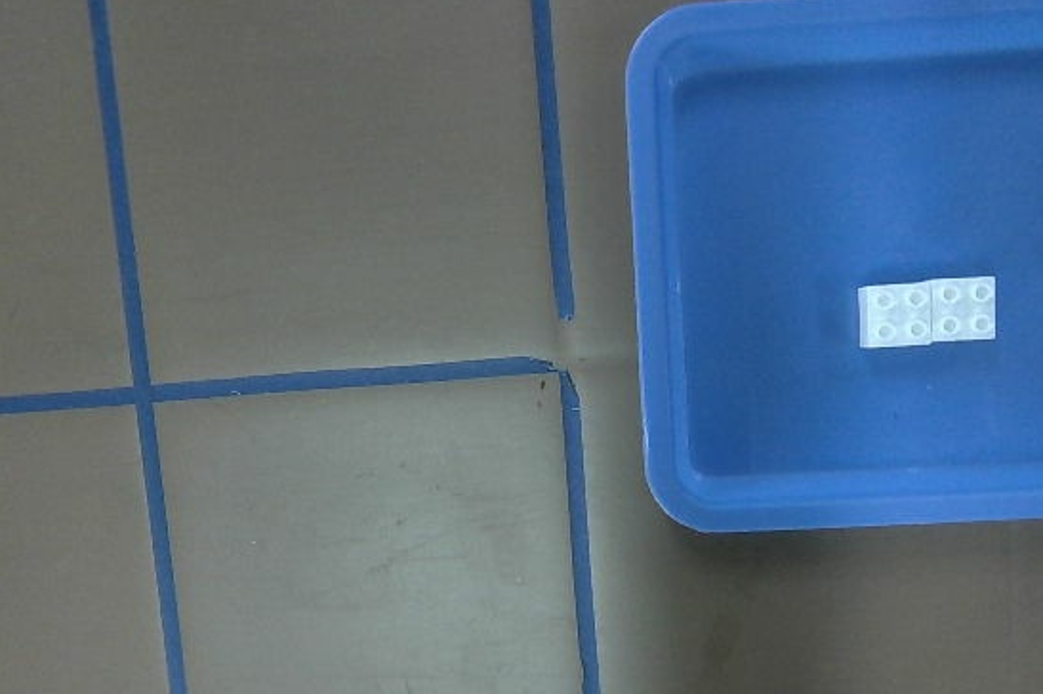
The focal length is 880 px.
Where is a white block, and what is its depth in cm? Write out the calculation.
Position in the image: (893, 313)
Endpoints: (861, 317), (931, 313)
Size in pixels = sqrt((931 - 861)**2 + (317 - 313)**2) = 70 px
Physical size ~ 3.6 cm
Distance = focal length * physical size / size in pixels = 880 * 3.6 / 70 = 45.3 cm
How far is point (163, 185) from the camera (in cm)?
48.6
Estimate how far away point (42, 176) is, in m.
0.488
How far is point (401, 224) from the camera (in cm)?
48.3
